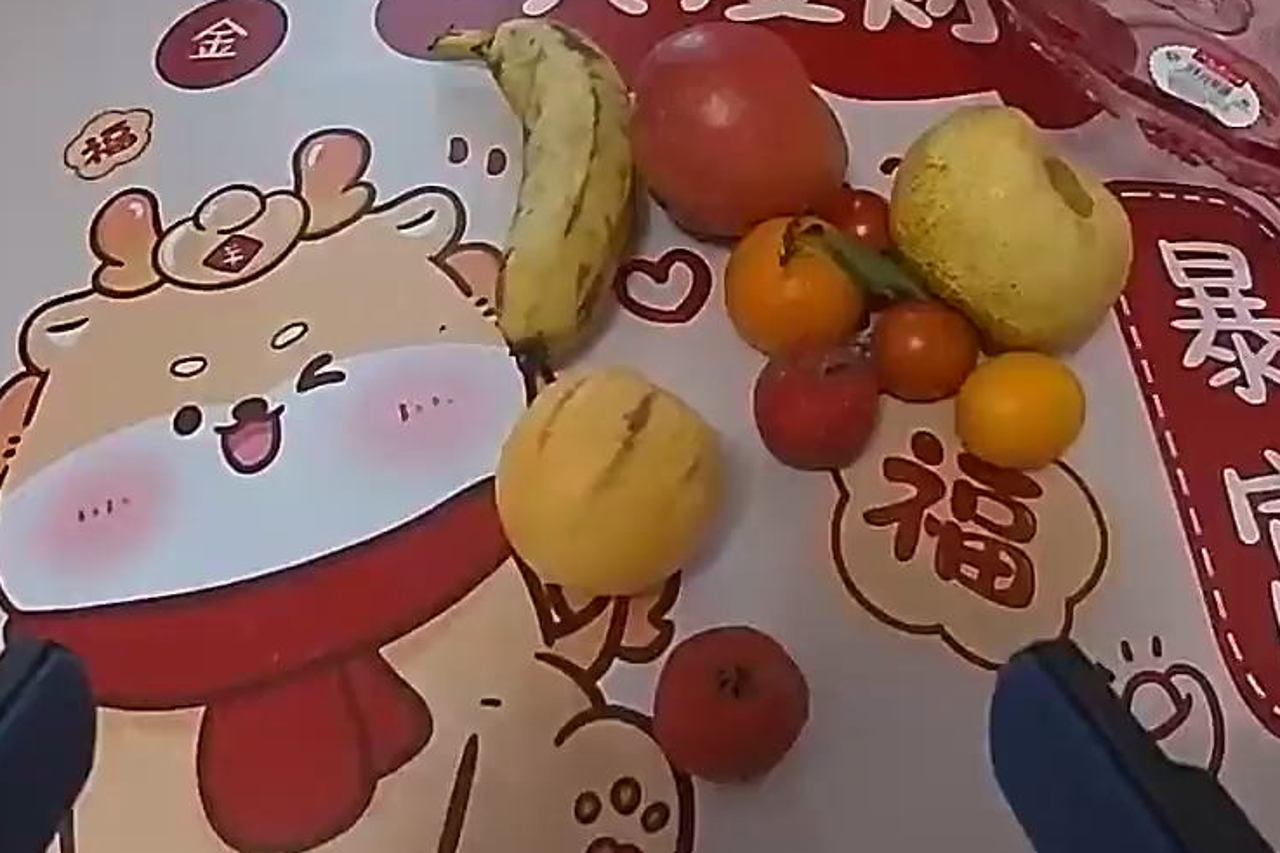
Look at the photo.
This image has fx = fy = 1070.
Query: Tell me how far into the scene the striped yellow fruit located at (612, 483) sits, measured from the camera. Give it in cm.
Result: 22.7 centimetres, roughly.
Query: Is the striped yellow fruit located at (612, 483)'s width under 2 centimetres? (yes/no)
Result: no
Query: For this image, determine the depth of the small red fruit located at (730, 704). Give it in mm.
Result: Its depth is about 216 millimetres.
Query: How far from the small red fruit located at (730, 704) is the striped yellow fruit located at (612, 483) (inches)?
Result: I'd say 2.1 inches.
